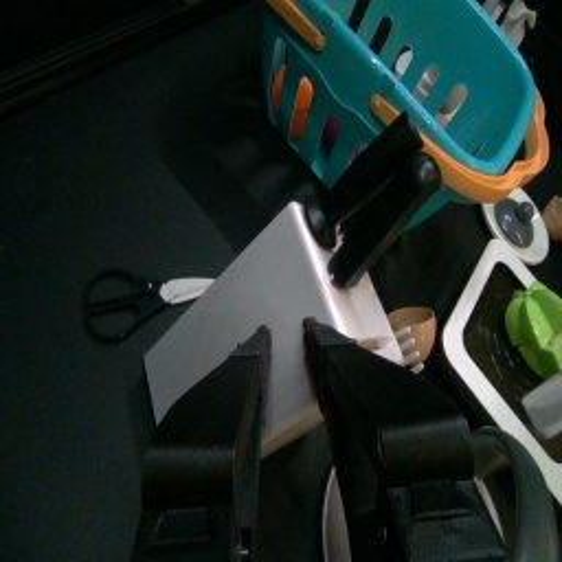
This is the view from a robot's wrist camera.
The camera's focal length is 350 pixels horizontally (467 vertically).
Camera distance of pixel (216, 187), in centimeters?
approx. 30.3 centimeters
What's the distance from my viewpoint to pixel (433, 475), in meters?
approx. 0.071 meters
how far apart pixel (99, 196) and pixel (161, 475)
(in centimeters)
approx. 24.6 centimeters
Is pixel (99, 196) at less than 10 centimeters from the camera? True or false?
false
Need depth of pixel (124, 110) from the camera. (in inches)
approx. 11.9 inches
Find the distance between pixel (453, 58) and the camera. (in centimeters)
approx. 33.2 centimeters
